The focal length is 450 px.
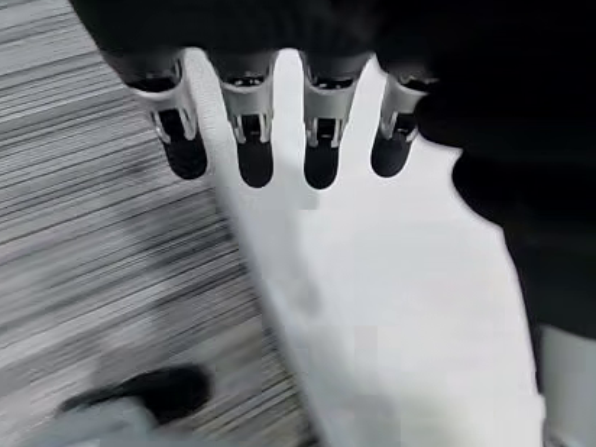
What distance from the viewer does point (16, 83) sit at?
0.564 metres

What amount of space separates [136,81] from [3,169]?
0.515 m

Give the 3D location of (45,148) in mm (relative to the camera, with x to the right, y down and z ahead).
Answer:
(-293, -85, 559)

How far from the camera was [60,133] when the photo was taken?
22.21 inches

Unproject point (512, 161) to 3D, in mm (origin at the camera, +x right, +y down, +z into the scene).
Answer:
(31, -9, 66)

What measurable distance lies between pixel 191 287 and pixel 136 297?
0.065m

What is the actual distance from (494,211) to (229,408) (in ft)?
1.802

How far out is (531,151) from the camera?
0.204 feet

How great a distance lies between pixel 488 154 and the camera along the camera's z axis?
6.8 cm

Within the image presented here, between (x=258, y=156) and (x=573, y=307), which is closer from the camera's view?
(x=573, y=307)

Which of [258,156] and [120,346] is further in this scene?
[120,346]

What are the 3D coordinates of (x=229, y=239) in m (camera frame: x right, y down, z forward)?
(-0.088, 0.022, 0.587)

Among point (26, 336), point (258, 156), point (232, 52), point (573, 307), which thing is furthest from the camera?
point (26, 336)

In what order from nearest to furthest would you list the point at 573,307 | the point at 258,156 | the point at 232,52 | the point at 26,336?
the point at 573,307
the point at 232,52
the point at 258,156
the point at 26,336

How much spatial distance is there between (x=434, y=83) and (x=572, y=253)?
0.031m

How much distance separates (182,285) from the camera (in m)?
0.565

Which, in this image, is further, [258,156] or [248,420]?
[248,420]

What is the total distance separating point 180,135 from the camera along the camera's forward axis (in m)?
0.164

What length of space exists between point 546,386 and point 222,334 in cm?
51.7

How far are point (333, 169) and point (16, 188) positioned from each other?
485 millimetres

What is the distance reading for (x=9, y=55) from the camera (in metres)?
0.567

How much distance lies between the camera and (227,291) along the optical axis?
57.6 centimetres

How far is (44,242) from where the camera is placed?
0.542 metres
